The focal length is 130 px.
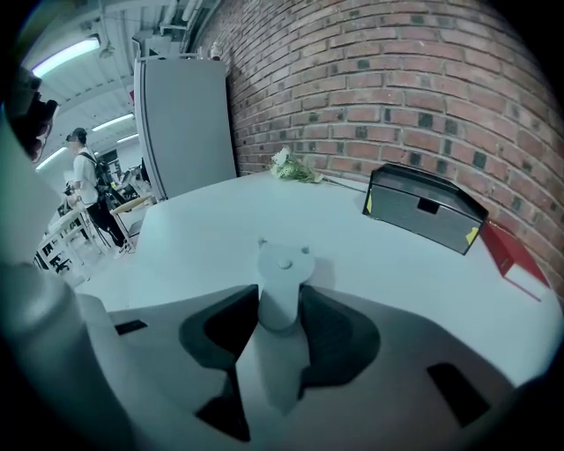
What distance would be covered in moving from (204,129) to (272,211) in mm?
799

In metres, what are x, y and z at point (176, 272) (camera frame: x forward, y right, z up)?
(0.141, -0.138, -0.066)

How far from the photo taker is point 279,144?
61.2cm

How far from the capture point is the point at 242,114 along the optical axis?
0.698 m

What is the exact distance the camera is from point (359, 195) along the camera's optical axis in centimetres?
31.2

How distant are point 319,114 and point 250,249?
1.756ft

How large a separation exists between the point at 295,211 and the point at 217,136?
0.823 metres

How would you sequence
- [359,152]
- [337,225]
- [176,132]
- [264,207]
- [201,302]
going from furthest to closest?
[176,132] → [359,152] → [264,207] → [337,225] → [201,302]

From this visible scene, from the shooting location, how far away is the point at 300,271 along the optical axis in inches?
4.15

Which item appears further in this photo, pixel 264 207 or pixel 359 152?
pixel 359 152

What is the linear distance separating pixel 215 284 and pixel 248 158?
0.892m

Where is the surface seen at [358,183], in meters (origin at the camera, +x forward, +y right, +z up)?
(0.400, 0.254, 0.130)

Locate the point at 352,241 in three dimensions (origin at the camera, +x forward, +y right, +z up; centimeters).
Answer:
(17.1, 9.8, -2.7)

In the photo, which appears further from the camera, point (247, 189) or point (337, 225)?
point (247, 189)

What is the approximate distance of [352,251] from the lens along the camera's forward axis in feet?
0.512

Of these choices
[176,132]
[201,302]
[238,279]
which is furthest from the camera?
[176,132]

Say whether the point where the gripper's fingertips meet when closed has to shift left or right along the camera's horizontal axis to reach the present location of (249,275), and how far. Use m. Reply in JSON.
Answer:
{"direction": "left", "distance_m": 0.029}

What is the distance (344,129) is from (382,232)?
39.6 cm

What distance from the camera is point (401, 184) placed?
0.163m

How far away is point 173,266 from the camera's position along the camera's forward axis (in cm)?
15.0

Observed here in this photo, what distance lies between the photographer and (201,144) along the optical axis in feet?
2.182

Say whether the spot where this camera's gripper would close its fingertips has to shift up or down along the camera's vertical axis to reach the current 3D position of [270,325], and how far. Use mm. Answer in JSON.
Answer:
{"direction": "down", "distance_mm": 26}

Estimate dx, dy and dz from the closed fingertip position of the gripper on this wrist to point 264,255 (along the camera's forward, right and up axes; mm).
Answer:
(8, -8, 23)

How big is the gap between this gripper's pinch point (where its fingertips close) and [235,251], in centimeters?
8.7

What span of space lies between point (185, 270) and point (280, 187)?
0.321m

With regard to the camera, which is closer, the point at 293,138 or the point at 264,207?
the point at 264,207

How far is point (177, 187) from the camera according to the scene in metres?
0.656
